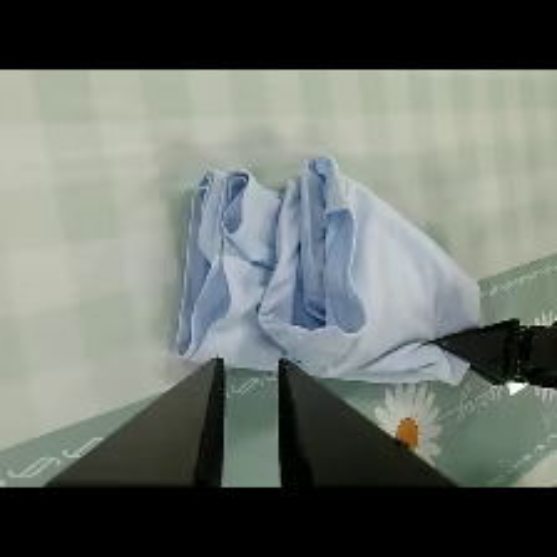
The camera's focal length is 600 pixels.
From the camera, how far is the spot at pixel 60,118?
38.4cm
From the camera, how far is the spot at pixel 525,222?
75.2cm
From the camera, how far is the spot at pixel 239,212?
43.7cm
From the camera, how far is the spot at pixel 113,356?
40.6cm
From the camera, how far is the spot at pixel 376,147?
57.6cm
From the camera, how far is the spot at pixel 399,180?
59.7cm
